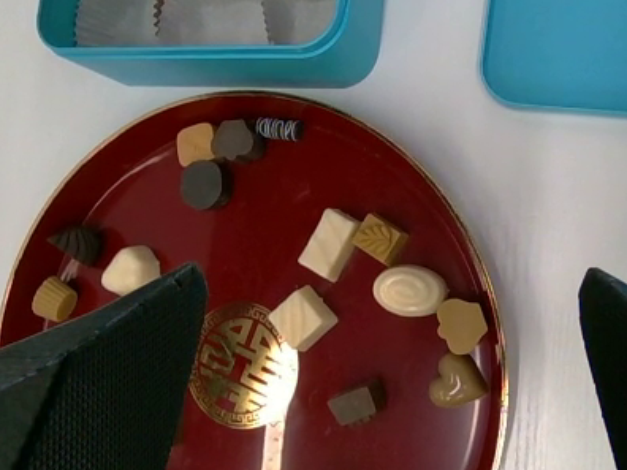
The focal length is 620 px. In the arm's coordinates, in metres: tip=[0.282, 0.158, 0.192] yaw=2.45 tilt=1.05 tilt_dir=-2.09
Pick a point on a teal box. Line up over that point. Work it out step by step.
Teal box: pixel (338, 59)
Spot straight below the gripper: (488, 293)
Offset right in the image ≈ -0.072 m
Offset up in the image ≈ 0.118 m
Image right, in the arm's axes = (cos(yaw), sin(yaw)) = (cos(2.45), sin(2.45)) = (-0.770, 0.638)
Image up, in the arm's axes = (-sin(yaw), cos(yaw)) = (-0.638, -0.770)
Move = offset right × image right + offset up × image up = -0.072 × (-0.770, 0.638) + 0.118 × (-0.638, -0.770) = (-0.020, -0.137) m
New position = tip + move = (0.282, 0.158) + (-0.020, -0.137) = (0.262, 0.021) m
Length of the move = √((-0.020)² + (-0.137)²) = 0.138 m
Lined up before the move (within 0.02 m)? 0.138 ≥ 0.02, so no
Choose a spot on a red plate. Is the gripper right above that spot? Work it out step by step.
Red plate: pixel (418, 469)
Spot straight below the gripper: (488, 293)
Offset right in the image ≈ -0.039 m
Offset up in the image ≈ -0.088 m
Image right, in the arm's axes = (cos(yaw), sin(yaw)) = (cos(2.45), sin(2.45)) = (-0.770, 0.638)
Image up, in the arm's axes = (-sin(yaw), cos(yaw)) = (-0.638, -0.770)
Move = offset right × image right + offset up × image up = -0.039 × (-0.770, 0.638) + (-0.088) × (-0.638, -0.770) = (0.086, 0.043) m
New position = tip + move = (0.282, 0.158) + (0.086, 0.043) = (0.368, 0.201) m
Length of the move = √(0.086² + 0.043²) = 0.096 m
Lined up (within 0.02 m)? 0.096 ≥ 0.02, so no
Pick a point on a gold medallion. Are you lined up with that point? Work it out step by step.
Gold medallion: pixel (243, 383)
Spot straight below the gripper: (488, 293)
Offset right in the image ≈ -0.139 m
Offset up in the image ≈ -0.050 m
Image right, in the arm's axes = (cos(yaw), sin(yaw)) = (cos(2.45), sin(2.45)) = (-0.770, 0.638)
Image up, in the arm's axes = (-sin(yaw), cos(yaw)) = (-0.638, -0.770)
Move = offset right × image right + offset up × image up = -0.139 × (-0.770, 0.638) + (-0.050) × (-0.638, -0.770) = (0.139, -0.050) m
New position = tip + move = (0.282, 0.158) + (0.139, -0.050) = (0.421, 0.108) m
Length of the move = √(0.139² + (-0.050)²) = 0.148 m
Lined up (within 0.02 m)? 0.148 ≥ 0.02, so no
